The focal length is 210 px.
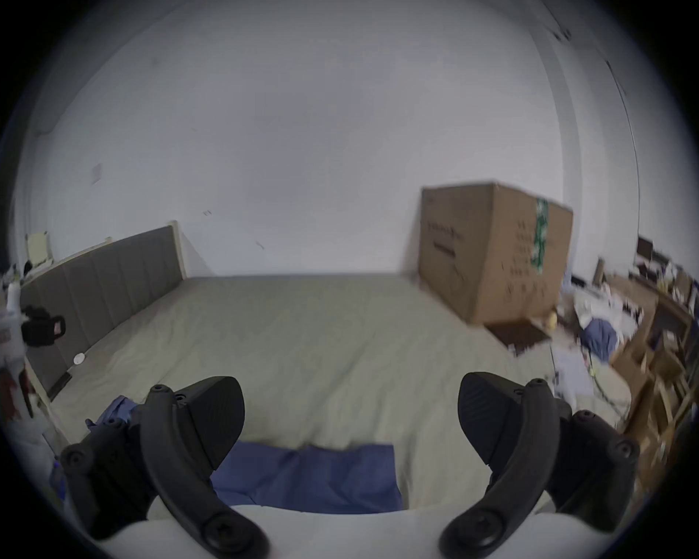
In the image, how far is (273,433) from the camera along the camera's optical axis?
12.03 inches

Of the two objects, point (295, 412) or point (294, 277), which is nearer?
point (295, 412)

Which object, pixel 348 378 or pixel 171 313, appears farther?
pixel 171 313

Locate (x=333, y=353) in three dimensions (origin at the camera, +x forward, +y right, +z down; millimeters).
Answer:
(541, -43, 200)

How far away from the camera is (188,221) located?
1.014 metres

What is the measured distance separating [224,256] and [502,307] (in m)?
1.422

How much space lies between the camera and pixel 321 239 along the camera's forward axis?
112.9 cm

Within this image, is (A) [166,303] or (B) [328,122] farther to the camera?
(B) [328,122]

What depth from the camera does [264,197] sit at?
3.356 feet

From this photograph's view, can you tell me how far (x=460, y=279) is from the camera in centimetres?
74.2

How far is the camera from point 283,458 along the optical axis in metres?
0.248

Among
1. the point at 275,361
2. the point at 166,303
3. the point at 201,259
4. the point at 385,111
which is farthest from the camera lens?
the point at 201,259

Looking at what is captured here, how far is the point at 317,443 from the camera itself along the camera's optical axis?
0.296 meters

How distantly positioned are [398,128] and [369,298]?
91.7 centimetres

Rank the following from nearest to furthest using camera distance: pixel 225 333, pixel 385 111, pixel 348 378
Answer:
pixel 348 378
pixel 225 333
pixel 385 111

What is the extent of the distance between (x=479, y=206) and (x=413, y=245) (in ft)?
1.941

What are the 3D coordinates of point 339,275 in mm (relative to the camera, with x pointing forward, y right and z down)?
(1150, -58, -21)

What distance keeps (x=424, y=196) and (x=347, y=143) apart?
50.1 centimetres

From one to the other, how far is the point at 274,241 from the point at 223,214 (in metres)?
0.354

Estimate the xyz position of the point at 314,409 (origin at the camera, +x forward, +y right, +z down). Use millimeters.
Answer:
(369, -70, 263)

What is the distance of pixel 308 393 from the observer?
0.408 metres

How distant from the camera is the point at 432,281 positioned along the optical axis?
1.006m

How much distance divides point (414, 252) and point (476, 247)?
0.562 m
